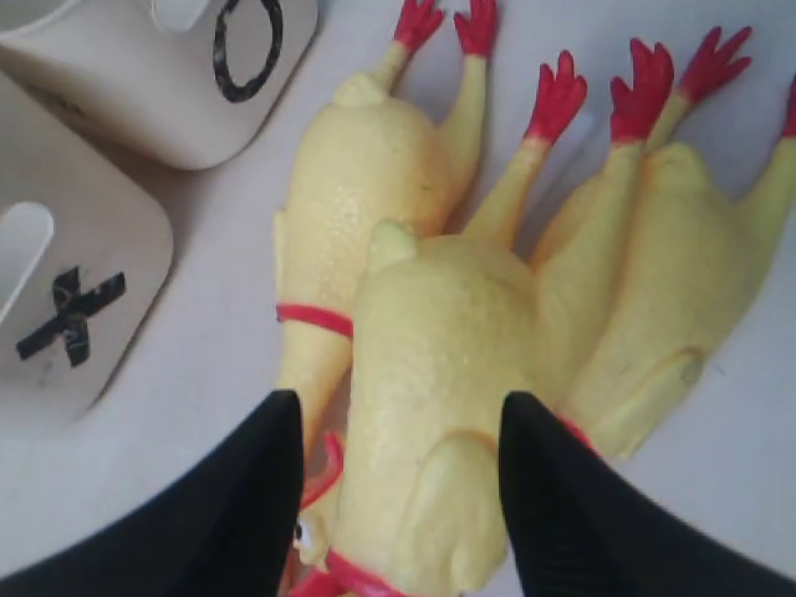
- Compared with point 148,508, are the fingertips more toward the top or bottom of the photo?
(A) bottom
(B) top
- B
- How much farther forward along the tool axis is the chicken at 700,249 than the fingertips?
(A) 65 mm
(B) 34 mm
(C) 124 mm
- C
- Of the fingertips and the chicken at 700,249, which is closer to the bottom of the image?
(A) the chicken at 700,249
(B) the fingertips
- B
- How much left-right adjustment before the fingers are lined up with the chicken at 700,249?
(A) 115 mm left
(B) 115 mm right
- B
